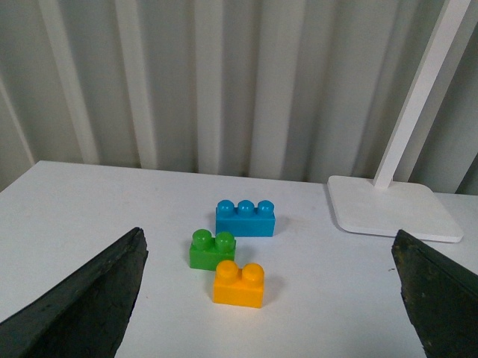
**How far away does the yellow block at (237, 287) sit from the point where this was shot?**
roughly 36.8cm

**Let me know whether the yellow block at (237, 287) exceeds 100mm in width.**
no

